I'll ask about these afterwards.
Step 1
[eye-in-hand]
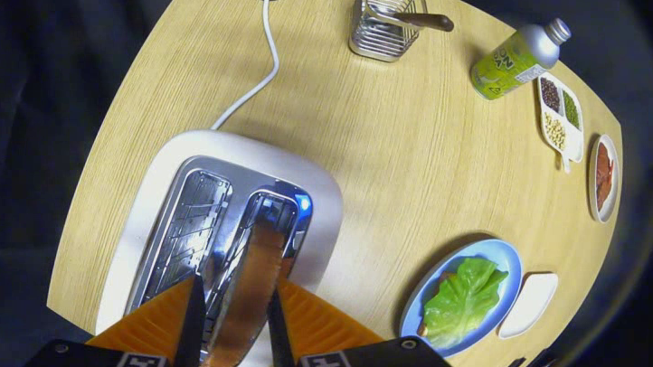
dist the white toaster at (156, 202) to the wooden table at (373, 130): 27.3 centimeters
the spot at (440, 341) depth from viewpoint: 33.3 centimeters
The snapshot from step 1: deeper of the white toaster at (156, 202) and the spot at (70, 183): The spot at (70, 183)
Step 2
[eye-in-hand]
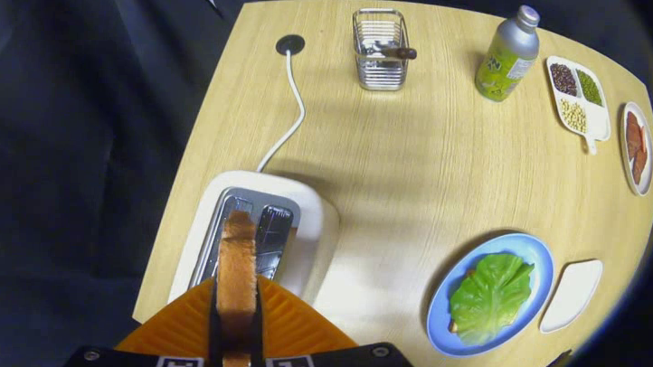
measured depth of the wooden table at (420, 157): 41.7 centimeters
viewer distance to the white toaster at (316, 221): 25.5 centimeters
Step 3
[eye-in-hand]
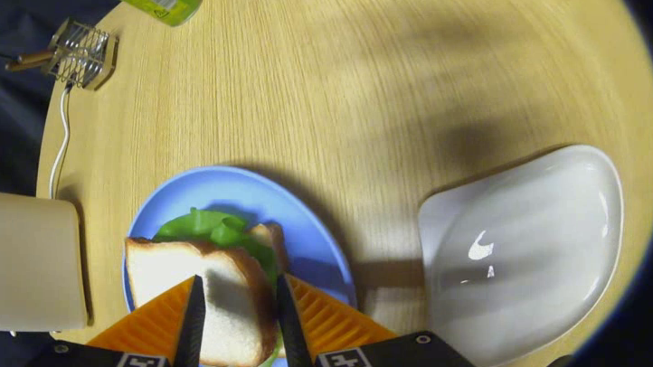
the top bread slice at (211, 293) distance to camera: 14.3 centimeters
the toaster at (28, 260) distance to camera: 20.4 centimeters
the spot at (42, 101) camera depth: 60.7 centimeters
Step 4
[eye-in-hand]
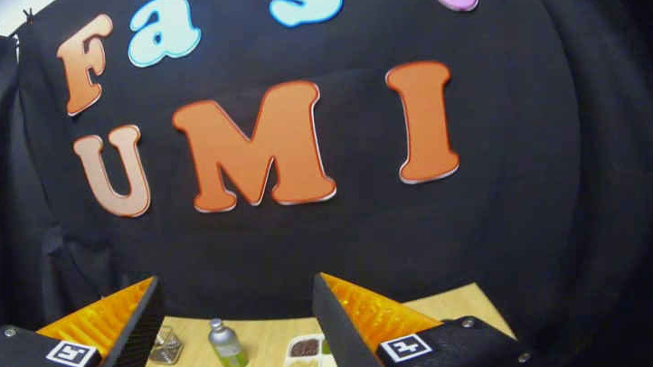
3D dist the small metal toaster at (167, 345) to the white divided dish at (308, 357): 34.8 centimeters
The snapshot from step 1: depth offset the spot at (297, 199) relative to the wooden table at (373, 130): -18.8 centimeters
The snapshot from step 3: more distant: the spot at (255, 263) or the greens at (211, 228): The greens at (211, 228)
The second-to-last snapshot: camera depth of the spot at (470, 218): 15.3 centimeters
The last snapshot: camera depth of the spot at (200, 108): 64.7 centimeters
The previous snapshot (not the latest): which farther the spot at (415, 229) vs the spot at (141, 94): The spot at (141, 94)
